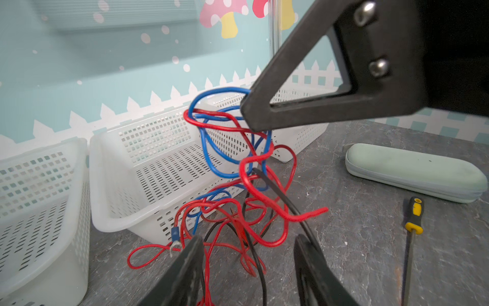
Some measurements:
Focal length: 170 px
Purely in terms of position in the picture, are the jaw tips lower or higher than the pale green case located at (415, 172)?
lower
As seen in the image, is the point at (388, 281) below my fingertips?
yep
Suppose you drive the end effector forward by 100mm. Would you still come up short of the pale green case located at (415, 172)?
yep
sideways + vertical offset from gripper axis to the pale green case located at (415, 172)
276mm to the right, then 71mm down
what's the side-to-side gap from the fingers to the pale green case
276mm to the right
